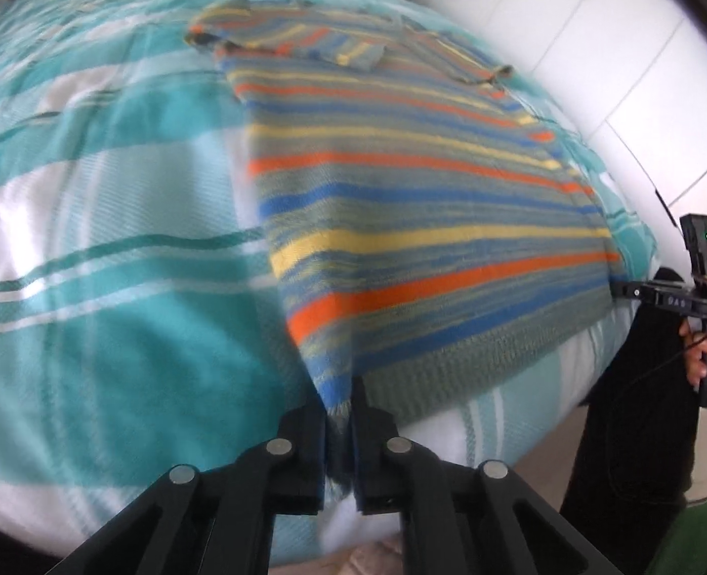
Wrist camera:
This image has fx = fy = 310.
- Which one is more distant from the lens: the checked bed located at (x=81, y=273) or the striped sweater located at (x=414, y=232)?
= striped sweater
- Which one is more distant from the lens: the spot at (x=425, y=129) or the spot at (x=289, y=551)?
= spot at (x=425, y=129)
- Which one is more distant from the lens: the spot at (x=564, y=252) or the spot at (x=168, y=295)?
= spot at (x=564, y=252)
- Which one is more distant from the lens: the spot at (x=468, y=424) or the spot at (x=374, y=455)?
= spot at (x=468, y=424)
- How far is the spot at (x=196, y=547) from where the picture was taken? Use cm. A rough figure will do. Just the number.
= 4
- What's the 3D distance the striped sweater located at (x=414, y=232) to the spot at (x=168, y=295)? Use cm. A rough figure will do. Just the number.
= 12
